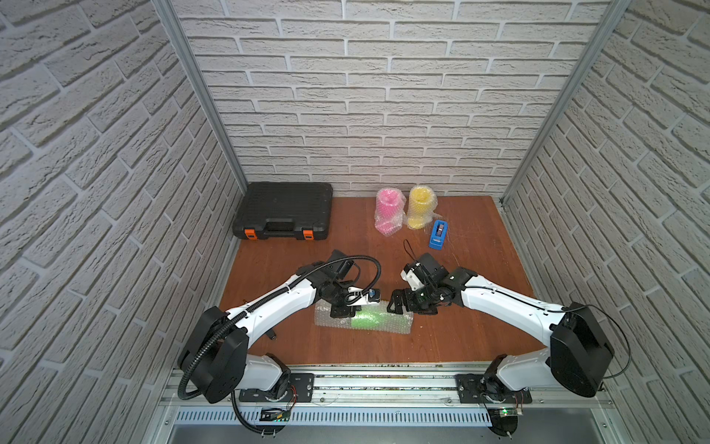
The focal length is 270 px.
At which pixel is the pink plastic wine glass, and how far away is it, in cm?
(389, 203), 97.9 cm
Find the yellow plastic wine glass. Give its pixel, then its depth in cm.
(421, 198), 105.6 cm
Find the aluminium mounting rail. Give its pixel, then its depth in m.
(388, 397), 0.748 m
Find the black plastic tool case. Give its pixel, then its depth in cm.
(273, 208), 110.5 cm
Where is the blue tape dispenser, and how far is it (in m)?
(438, 237), 1.052 m
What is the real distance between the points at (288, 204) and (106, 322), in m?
0.653
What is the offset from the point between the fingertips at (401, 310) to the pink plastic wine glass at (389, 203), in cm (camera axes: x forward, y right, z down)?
15.6, -2.1, -34.2
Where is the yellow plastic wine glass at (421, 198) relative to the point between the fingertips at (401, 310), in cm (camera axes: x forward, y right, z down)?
23.4, 11.2, -36.7
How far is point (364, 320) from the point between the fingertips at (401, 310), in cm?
11.7
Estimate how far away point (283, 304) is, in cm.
51.5
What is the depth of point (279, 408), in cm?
74.1
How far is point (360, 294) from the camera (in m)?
0.699
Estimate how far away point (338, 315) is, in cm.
73.2
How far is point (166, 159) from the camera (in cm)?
73.4
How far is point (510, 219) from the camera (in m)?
1.223
